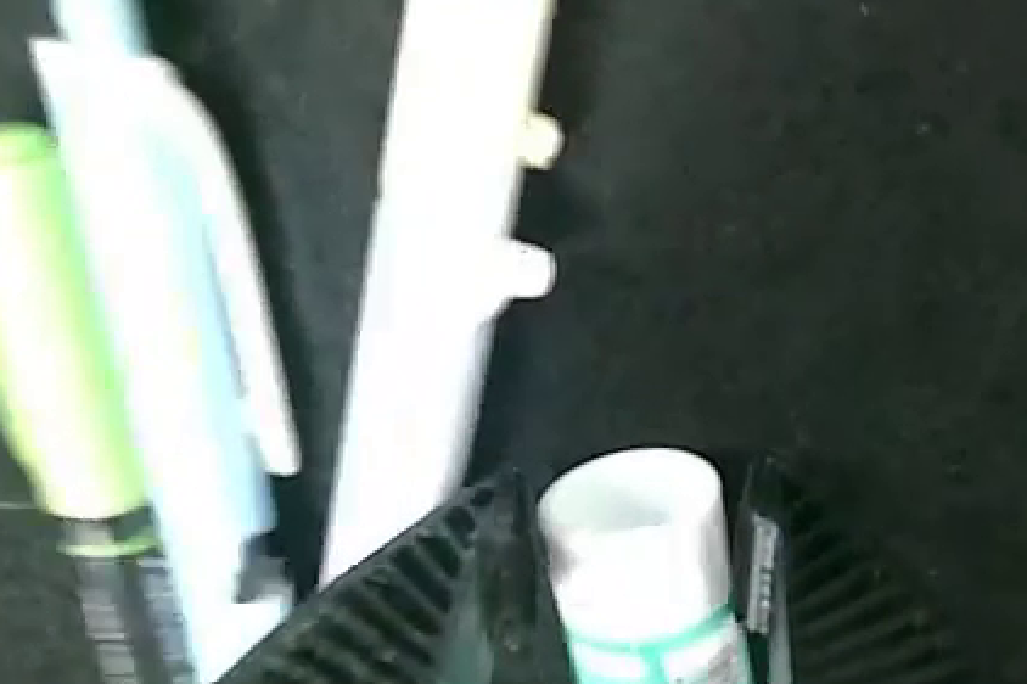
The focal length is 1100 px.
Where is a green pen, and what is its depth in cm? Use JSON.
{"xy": [6, 210], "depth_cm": 10.7}
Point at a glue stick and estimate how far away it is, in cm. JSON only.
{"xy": [633, 522], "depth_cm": 11.5}
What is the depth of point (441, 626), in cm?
10.4
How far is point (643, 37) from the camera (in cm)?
10.4
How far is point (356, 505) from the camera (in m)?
0.122
